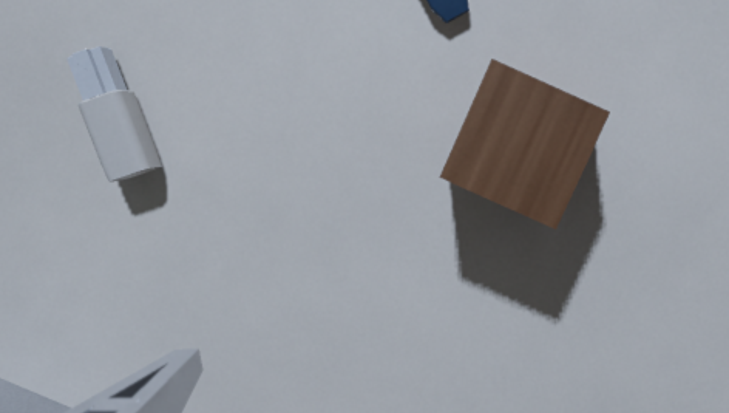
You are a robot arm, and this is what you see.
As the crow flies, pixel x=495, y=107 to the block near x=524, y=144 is 0.5 in.
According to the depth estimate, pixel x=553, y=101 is 7.2 in from the camera.
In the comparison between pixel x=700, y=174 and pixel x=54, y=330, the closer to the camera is pixel x=700, y=174.
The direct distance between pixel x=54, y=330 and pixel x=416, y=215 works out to 5.2 in.
